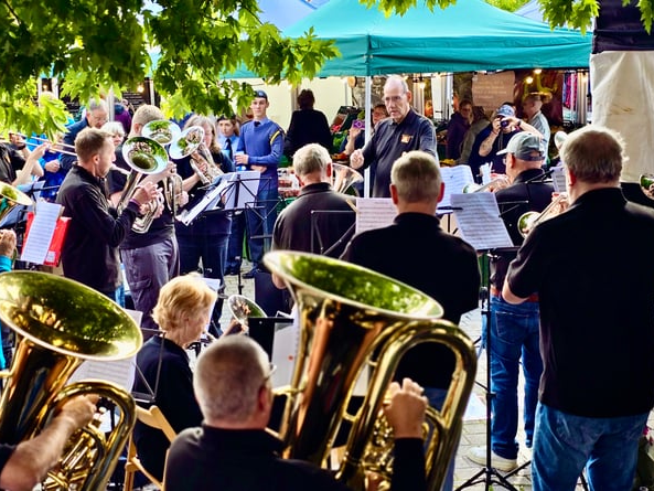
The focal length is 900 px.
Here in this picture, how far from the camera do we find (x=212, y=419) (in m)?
2.72

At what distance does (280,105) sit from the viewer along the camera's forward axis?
53.5 feet

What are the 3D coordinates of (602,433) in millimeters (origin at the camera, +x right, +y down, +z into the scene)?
(1188, 808, 3891)

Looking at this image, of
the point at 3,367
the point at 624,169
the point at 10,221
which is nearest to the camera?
the point at 3,367

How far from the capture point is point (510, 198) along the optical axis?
18.6ft

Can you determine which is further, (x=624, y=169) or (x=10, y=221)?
(x=10, y=221)

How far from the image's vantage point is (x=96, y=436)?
11.1ft

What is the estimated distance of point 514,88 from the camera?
47.0ft

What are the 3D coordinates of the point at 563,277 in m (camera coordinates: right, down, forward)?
(1.01, 0.14, 3.85)

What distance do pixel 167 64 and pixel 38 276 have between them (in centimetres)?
142

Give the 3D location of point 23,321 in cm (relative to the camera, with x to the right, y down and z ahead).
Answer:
(-109, 27, 324)

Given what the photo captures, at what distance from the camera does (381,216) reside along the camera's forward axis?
16.0 feet

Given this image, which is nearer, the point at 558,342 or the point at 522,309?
the point at 558,342

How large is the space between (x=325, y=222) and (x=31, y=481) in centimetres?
319

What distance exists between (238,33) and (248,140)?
257 inches

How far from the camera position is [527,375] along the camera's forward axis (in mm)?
5760

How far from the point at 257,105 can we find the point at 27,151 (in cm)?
274

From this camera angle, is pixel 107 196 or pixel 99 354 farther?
pixel 107 196

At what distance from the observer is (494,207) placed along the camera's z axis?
4.99m

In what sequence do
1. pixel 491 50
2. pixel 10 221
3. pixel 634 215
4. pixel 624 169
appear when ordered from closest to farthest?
pixel 634 215 → pixel 624 169 → pixel 10 221 → pixel 491 50

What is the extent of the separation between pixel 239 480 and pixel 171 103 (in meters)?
2.70

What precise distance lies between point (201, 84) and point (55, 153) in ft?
21.8

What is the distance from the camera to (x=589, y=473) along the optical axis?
4.05 metres
